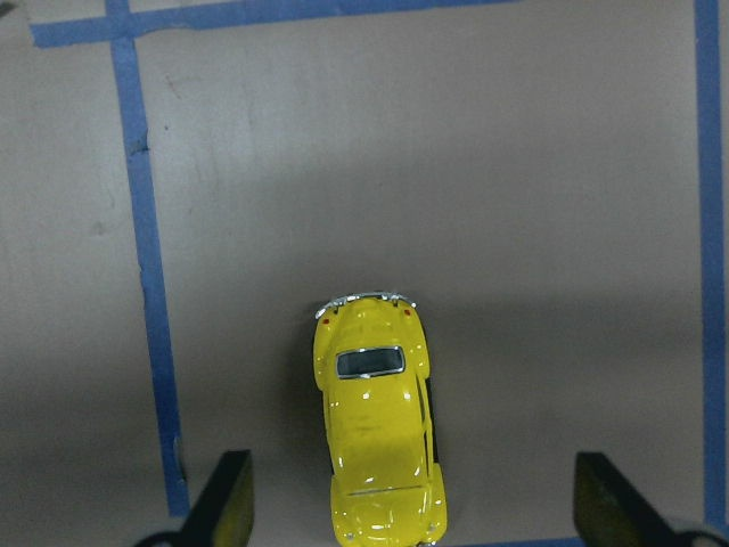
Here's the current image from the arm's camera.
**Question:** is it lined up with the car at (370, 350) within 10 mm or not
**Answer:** No.

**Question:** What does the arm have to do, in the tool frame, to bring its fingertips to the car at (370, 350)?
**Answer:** Left: 11 mm, then up: 25 mm, then forward: 40 mm.

